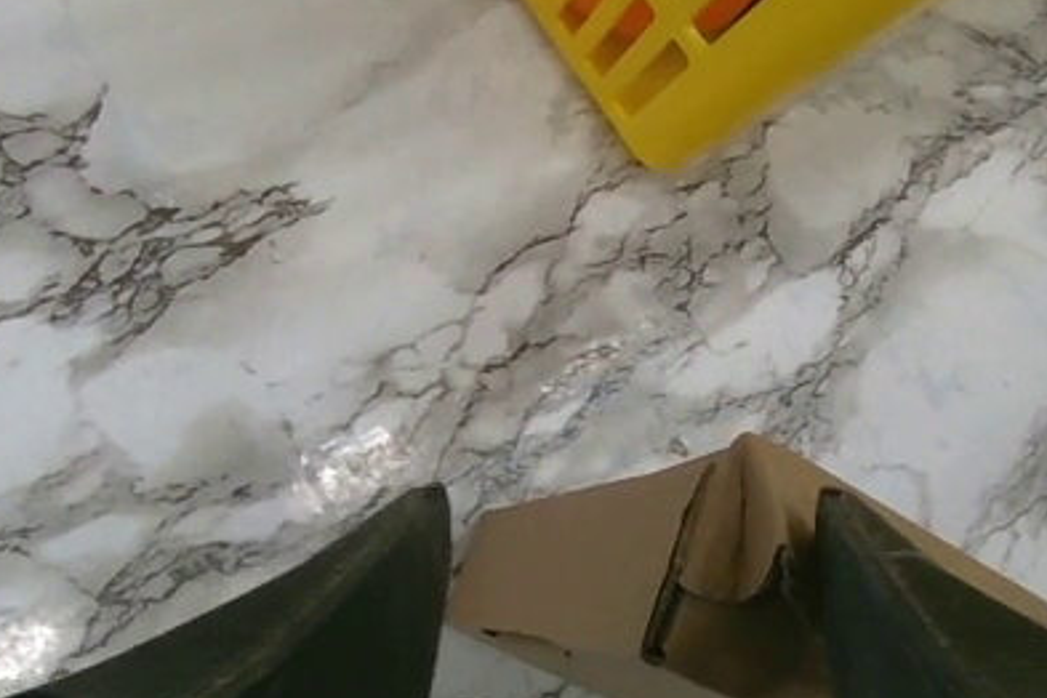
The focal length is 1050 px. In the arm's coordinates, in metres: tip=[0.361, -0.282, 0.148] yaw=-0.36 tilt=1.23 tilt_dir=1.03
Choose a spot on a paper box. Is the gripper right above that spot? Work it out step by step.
Paper box: at (656, 590)
Where the gripper would land: (416, 600)
Gap right in the picture ≈ 0.007 m
Gap up in the picture ≈ -0.009 m
Picture right, in the arm's axes = (cos(yaw), sin(yaw)) = (cos(-0.36), sin(-0.36)) = (0.936, -0.352)
Picture up, in the arm's axes = (-sin(yaw), cos(yaw)) = (0.352, 0.936)
Move = gap right × picture right + gap up × picture up = 0.007 × (0.936, -0.352) + (-0.009) × (0.352, 0.936) = (0.003, -0.011) m
New position = tip + move = (0.361, -0.282) + (0.003, -0.011) = (0.364, -0.293) m
Distance to move = √(0.003² + (-0.011)²) = 0.011 m
Lined up (within 0.02 m)? 0.011 < 0.02, so yes
